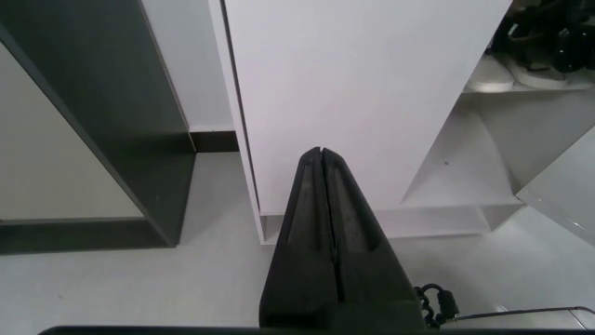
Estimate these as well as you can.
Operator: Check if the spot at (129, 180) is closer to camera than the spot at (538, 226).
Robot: Yes
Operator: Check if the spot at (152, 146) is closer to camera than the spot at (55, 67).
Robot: No
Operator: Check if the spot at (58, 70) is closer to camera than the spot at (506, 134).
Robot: Yes
